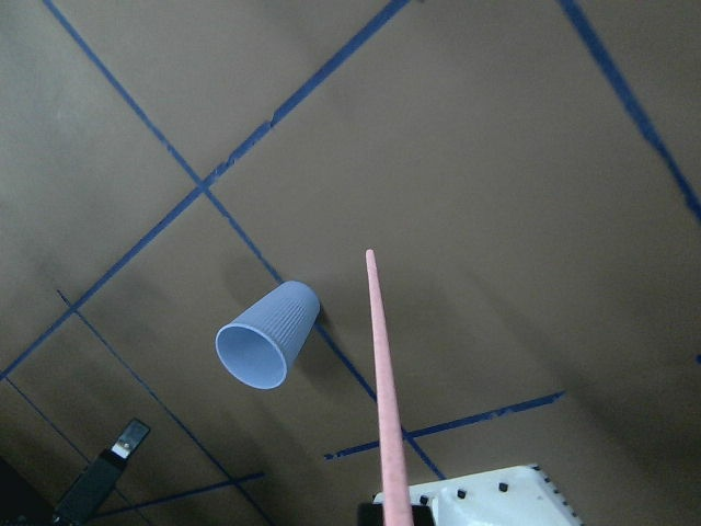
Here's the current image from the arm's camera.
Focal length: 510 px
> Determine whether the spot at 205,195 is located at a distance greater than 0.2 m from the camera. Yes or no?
Yes
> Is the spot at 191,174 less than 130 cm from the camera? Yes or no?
Yes
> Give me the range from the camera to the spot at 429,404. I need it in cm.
60 cm
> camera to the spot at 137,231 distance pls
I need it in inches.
26 in
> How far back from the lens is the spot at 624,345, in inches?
18 in
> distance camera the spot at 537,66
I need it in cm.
38 cm
